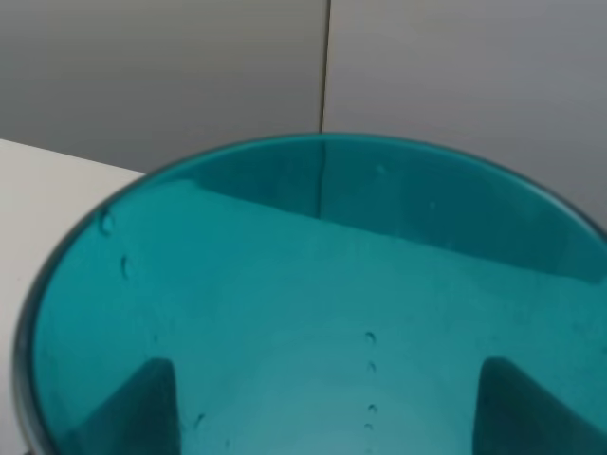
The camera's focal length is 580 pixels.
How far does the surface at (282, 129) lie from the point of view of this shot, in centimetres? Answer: Roughly 46.3 cm.
